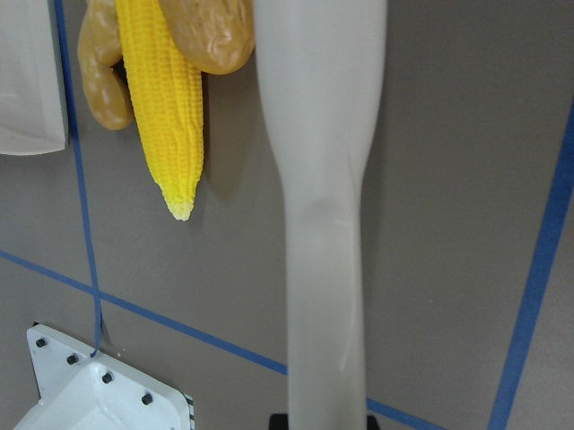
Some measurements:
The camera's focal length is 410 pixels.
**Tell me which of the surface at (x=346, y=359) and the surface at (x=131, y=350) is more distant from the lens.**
the surface at (x=131, y=350)

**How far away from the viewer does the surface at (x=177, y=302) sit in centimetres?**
about 38.8 centimetres

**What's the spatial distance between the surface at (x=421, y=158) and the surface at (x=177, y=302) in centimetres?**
about 26.0 centimetres

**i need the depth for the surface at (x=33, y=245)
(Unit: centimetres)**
about 48.7 centimetres

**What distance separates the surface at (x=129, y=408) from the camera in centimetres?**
about 45.2 centimetres

